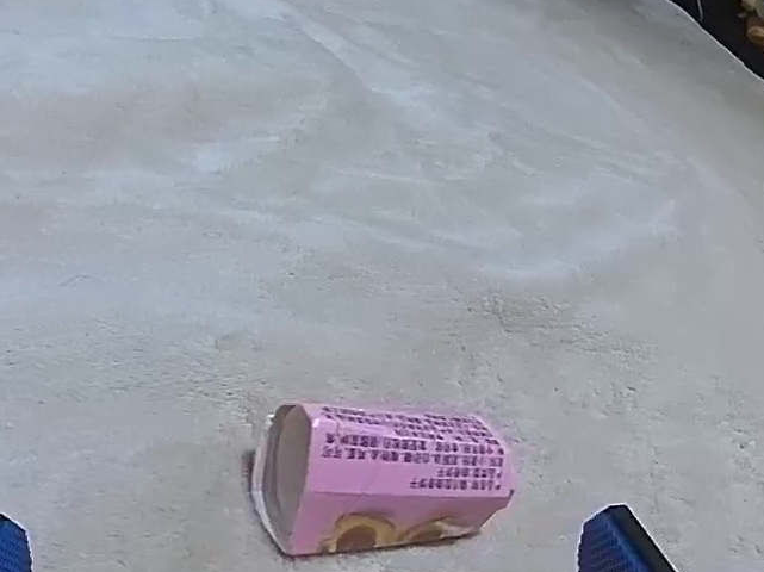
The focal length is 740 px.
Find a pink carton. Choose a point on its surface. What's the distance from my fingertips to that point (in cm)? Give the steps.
Where the fingertips would meet: at (308, 519), depth ≈ 13.1 cm
Pink carton: at (341, 478), depth ≈ 16.8 cm
Ahead = object depth − fingertip depth = 16.8 − 13.1 = 3.7 cm
Right of the fingertips ≈ 0.8 cm
Down from the fingertips ≈ 0.0 cm
Distance = √(ahead² + right² + down²) = √(3.7² + 0.8² + 0.0²) = 3.8 cm
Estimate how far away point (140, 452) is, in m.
0.178
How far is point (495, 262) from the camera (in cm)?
29.8
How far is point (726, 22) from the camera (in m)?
1.663
